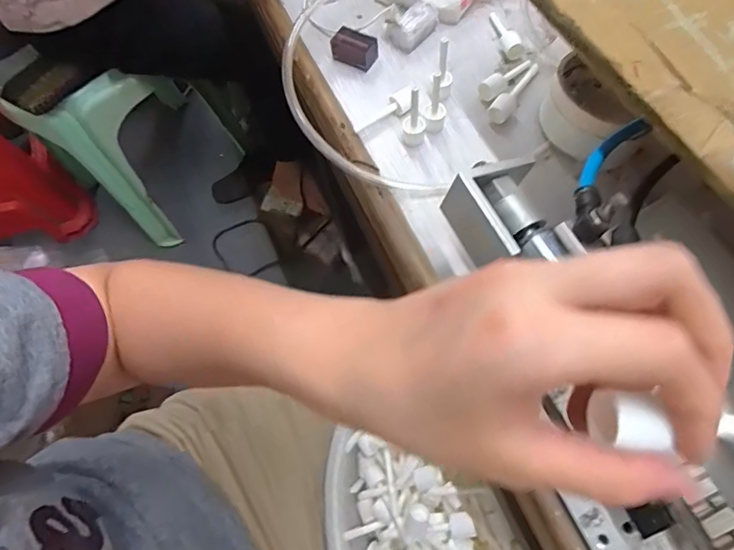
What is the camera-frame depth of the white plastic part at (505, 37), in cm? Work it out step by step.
Edges: (495, 11), (518, 60)
Real span parallel to the image plane ≈ 5.2 cm
Apparent span = sqrt((518 - 495)^2 + (60 - 11)^2) = 54 px
Focal length ≈ 480 px
Depth = focal length * real span / apparent span = 480 * 5.2 / 54 = 46.2 cm
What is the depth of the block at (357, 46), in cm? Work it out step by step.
Edges: (330, 39), (377, 58)
Real span parallel to the image plane ≈ 4.9 cm
Apparent span = sqrt((377 - 330)^2 + (58 - 39)^2) = 51 px
Depth = focal length * real span / apparent span = 480 * 4.9 / 51 = 46.1 cm
